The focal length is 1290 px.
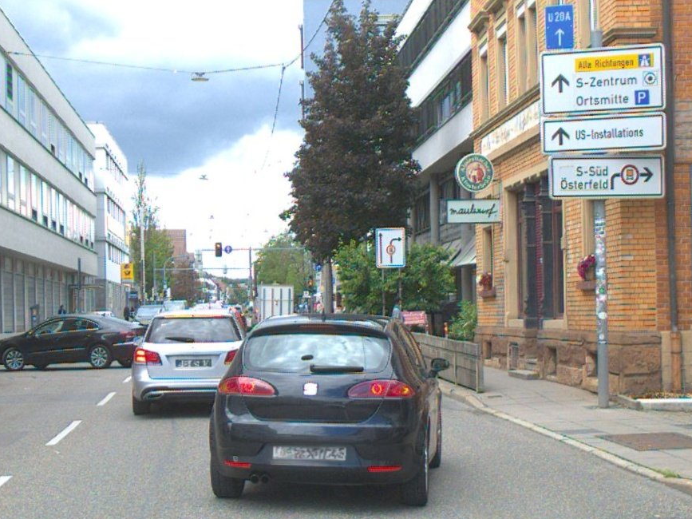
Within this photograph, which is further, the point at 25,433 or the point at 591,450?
the point at 25,433

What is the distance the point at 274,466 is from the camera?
9393mm

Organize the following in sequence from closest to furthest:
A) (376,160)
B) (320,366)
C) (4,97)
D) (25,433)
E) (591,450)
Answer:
(320,366) → (591,450) → (25,433) → (376,160) → (4,97)

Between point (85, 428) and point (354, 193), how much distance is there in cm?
3141

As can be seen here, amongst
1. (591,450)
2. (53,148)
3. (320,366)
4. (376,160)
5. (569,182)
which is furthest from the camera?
(53,148)

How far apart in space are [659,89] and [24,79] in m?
45.6

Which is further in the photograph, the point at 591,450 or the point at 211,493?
the point at 591,450

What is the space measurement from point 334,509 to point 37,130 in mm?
56258

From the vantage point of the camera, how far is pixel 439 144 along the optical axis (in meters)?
54.1

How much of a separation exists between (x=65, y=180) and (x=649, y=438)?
205 ft

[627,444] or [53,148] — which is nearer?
[627,444]

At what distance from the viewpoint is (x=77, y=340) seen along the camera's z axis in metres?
34.3

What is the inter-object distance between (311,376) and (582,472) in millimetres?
4022

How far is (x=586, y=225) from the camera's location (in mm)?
21685

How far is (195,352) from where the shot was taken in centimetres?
1782

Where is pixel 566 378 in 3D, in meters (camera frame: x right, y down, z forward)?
(3.82, 1.98, 22.66)

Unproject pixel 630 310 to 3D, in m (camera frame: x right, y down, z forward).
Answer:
(4.25, 0.73, 19.67)

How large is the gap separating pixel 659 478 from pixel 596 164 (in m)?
7.79

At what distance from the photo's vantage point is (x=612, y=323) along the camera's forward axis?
20173mm

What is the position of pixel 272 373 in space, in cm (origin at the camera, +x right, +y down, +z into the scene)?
(-55, 81, 959)

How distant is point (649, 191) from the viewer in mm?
19212

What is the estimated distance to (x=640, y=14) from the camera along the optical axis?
19.5m

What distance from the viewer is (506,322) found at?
27.8 meters
